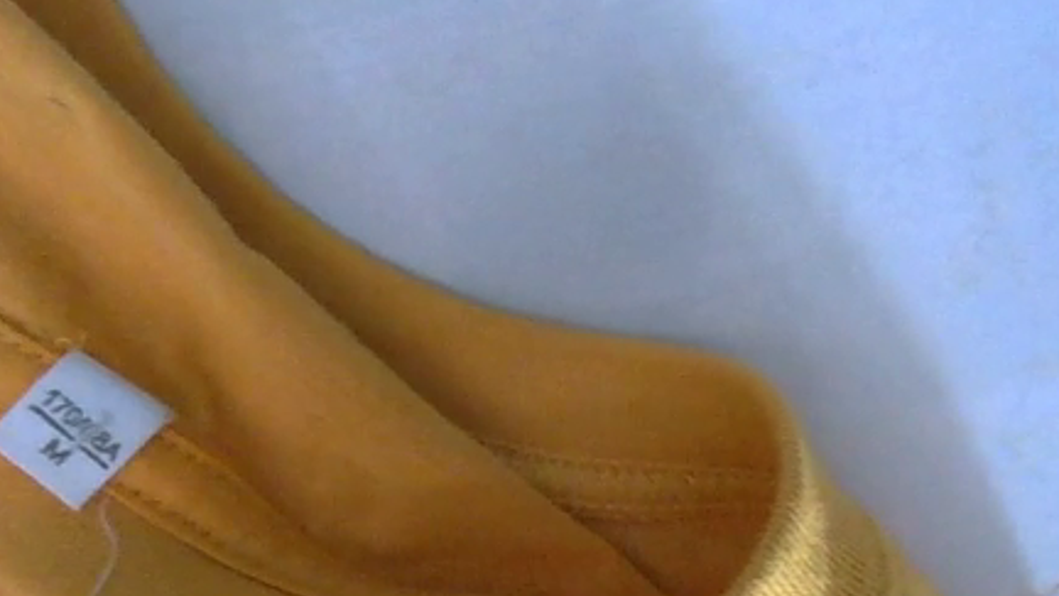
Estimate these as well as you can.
If this photo were flipped left-to-right, on which side would the white label at pixel (79, 423) appear, right or left? Answer: right
If this photo were flipped horizontally, which side would the white label at pixel (79, 423) be on, left or right? Answer: right
